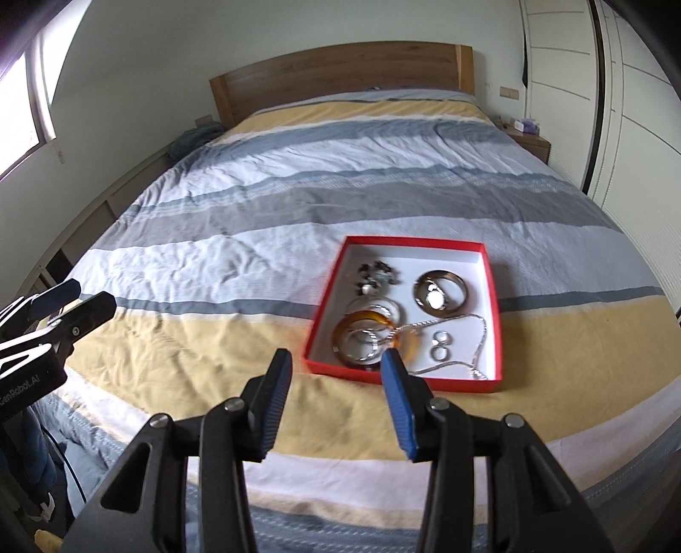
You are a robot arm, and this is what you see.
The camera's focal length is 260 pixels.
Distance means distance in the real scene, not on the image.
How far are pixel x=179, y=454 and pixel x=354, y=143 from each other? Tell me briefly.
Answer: Around 93.1 centimeters, point to point.
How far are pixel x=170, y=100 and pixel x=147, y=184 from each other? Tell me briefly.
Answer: Around 77.0 centimeters, point to point.
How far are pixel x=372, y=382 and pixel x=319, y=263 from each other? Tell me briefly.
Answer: Around 20.9 centimeters, point to point.
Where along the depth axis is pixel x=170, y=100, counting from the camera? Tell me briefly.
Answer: Roughly 137.7 centimeters.
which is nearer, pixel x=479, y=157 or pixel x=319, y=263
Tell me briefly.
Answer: Pixel x=319, y=263 sits closer.
